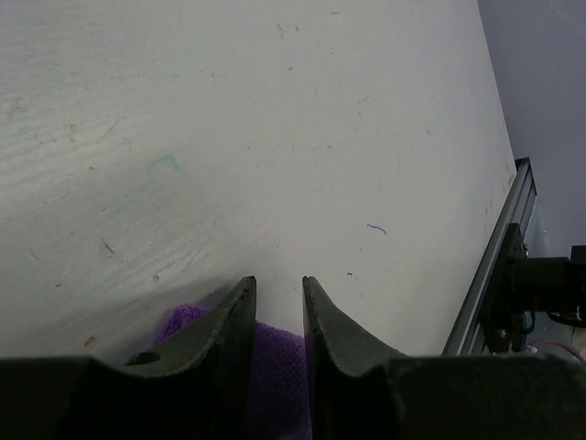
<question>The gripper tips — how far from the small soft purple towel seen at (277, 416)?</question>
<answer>approx. 50 mm</answer>
